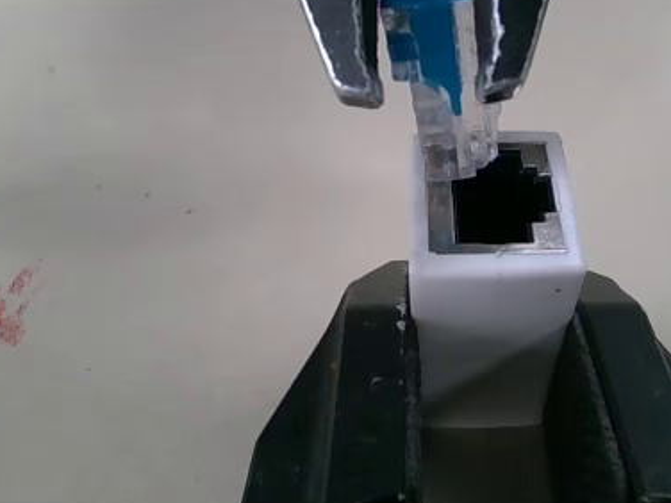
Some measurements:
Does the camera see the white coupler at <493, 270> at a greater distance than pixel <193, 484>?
no
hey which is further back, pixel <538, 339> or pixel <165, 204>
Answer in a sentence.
Comparing how far pixel <538, 339> and pixel <165, 204> are from the camera, the farther is pixel <165, 204>.
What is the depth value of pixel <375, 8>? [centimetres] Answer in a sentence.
The camera sees pixel <375, 8> at a depth of 6.4 centimeters.
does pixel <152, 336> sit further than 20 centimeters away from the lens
no
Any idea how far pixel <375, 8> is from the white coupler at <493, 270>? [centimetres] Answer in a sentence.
Taking depth into account, pixel <375, 8> and the white coupler at <493, 270> are 2.8 centimeters apart.
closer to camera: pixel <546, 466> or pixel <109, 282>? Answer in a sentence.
Looking at pixel <546, 466> and pixel <109, 282>, what sits nearer the lens is pixel <546, 466>.
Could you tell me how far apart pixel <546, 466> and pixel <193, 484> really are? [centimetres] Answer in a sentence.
Going straight from pixel <546, 466> to pixel <193, 484> covers 4.5 centimeters.
